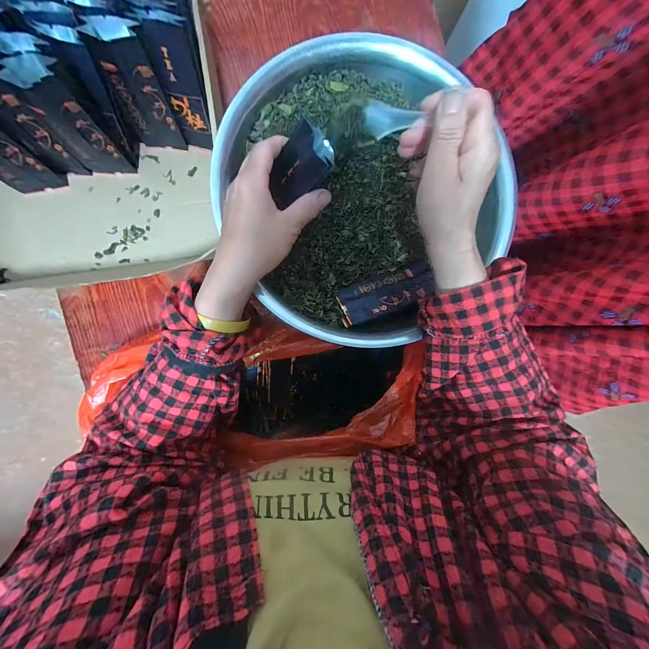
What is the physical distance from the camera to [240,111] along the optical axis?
29.7cm

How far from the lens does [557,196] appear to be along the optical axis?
1.108 ft

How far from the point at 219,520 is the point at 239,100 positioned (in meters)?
0.39

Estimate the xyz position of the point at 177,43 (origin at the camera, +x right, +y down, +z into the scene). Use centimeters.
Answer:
(-14.7, -28.1, 28.3)

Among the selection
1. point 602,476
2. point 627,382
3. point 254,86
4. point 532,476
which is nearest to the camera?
point 532,476

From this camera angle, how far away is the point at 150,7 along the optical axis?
26.9cm

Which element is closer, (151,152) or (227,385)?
(227,385)

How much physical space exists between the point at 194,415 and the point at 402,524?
0.21m

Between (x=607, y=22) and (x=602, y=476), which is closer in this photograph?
(x=607, y=22)

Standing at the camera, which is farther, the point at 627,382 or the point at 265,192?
the point at 627,382

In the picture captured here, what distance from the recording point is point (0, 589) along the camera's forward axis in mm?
185

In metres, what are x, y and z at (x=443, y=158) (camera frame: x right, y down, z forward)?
(0.094, -0.130, 0.222)

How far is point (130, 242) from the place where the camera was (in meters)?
0.38

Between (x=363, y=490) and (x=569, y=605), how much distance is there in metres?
0.13

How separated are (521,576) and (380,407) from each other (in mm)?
178

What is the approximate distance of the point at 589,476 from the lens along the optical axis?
0.26m

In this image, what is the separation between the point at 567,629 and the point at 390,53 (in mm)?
494

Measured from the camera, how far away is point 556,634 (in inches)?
5.88

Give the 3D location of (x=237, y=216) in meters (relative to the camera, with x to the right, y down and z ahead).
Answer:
(-0.075, -0.092, 0.242)

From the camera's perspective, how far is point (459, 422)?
30.5 cm

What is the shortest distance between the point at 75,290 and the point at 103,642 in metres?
0.37

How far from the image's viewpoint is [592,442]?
4.324ft

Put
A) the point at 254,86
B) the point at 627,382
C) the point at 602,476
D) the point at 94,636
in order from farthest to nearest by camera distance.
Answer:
the point at 602,476 → the point at 627,382 → the point at 254,86 → the point at 94,636
